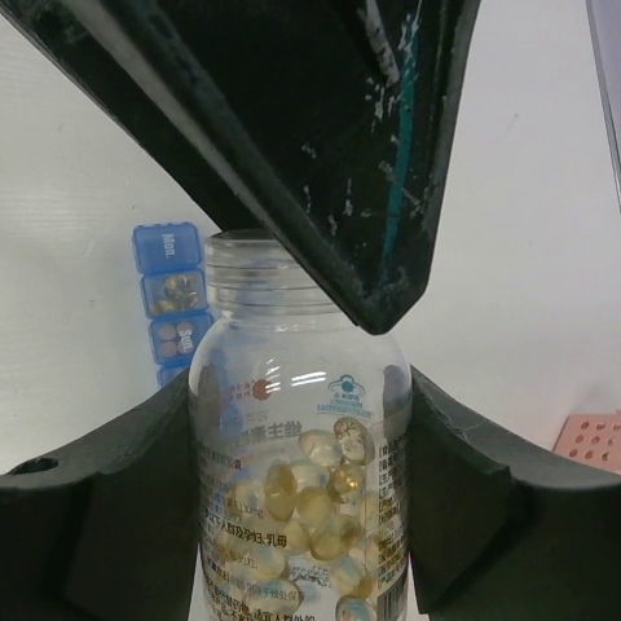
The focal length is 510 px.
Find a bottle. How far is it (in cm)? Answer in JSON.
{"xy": [300, 397], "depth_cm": 9.2}
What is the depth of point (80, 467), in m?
0.074
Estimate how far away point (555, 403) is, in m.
0.471
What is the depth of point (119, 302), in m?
0.309
